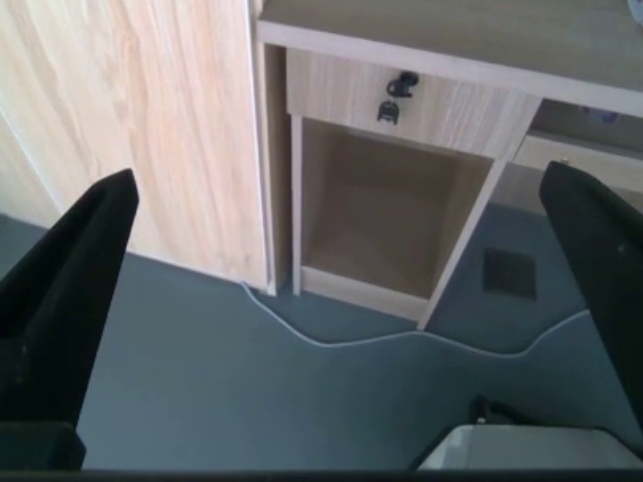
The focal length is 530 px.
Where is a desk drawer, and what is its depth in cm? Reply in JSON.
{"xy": [469, 118], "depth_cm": 63.7}
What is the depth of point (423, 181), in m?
1.204
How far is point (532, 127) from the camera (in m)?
0.654
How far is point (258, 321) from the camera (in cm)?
113.4
